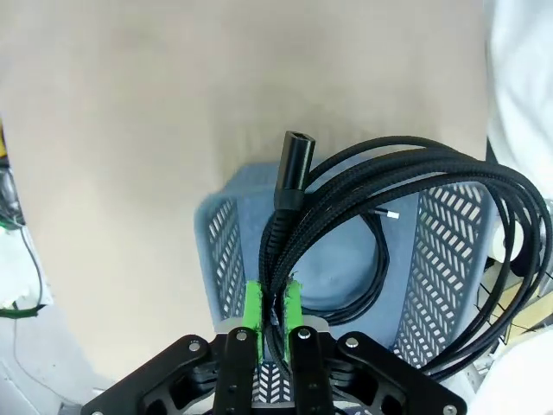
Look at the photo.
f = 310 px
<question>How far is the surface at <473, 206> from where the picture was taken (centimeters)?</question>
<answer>The surface at <473, 206> sits 22.2 centimeters from the camera.</answer>
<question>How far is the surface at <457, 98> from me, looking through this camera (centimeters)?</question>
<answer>The surface at <457, 98> lies at roughly 28.5 centimeters from the camera.</answer>
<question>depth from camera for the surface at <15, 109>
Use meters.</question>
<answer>In camera coordinates, the surface at <15, 109> has a depth of 0.276 meters.</answer>
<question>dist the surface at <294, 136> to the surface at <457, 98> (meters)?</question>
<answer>Straight-line distance, the surface at <294, 136> to the surface at <457, 98>: 0.267 meters.</answer>
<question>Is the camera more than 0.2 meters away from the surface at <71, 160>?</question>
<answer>Yes.</answer>
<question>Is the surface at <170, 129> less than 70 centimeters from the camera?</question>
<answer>Yes.</answer>
